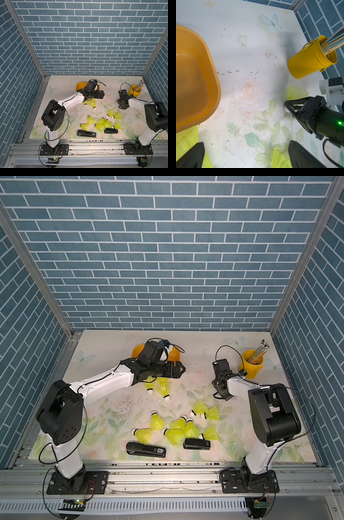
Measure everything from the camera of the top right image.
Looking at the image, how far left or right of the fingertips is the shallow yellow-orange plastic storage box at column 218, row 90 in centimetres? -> 5.2 cm left
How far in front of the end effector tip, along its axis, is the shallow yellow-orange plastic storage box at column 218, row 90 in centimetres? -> 9.8 cm
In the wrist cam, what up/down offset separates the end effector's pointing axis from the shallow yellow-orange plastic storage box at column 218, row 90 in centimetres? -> 0.6 cm up
